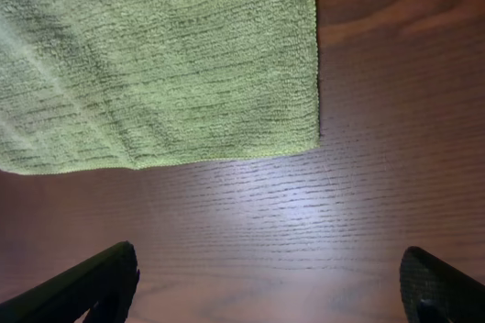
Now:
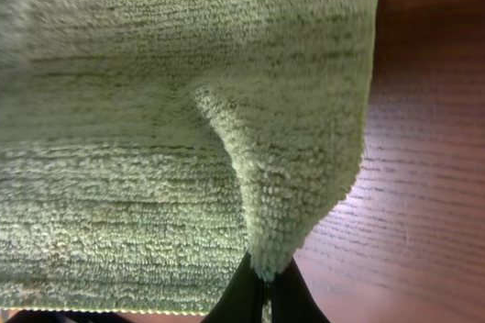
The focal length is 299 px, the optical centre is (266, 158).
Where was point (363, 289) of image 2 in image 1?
[297, 276]
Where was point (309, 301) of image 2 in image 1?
on the gripper
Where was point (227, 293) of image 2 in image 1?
on the gripper
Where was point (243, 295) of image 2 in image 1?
on the gripper
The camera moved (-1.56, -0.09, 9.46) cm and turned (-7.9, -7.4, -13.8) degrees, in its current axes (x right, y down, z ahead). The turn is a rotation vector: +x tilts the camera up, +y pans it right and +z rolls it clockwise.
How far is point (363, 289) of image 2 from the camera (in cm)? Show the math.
In image 1: (297, 276)
Lens distortion: small
Without the rotation = (297, 276) rotated by (7.9, 7.4, 13.8) degrees = (311, 241)
Shift in x = 311 - 363 = -52 px
Pixels from centre = 311 - 266 = 45 px
Depth = (focal length * move right - pixels from centre * move ahead) / shift = (299 * (-1.56) - 45 * 9.46) / (-52) = (-466.44 - 425.7) / (-52) = -892.14 / (-52) = 17.2 cm
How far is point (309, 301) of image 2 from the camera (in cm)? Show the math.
In image 1: it moves with the camera, so can't triangulate
Depth by eye ≈ 6.1 cm
